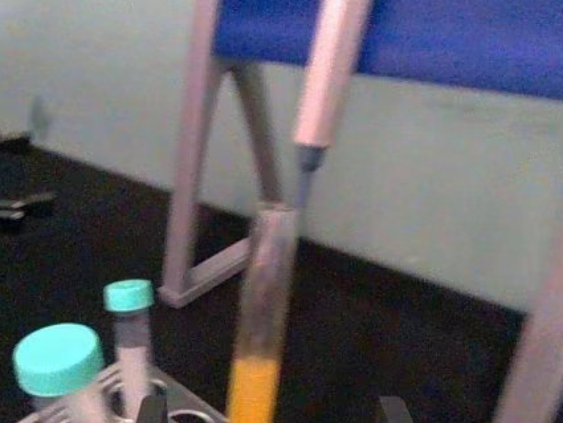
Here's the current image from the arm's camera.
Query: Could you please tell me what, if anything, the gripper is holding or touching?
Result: The gripper doesn't appear to be holding or touching anything.
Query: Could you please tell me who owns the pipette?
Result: Sorry, I can't tell from the photo.
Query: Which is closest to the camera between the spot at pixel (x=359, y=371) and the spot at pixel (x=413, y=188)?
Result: The spot at pixel (x=359, y=371), by the look of it.
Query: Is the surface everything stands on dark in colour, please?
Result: Yes, the surface is dark.
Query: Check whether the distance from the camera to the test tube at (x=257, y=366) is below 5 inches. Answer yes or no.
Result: No.
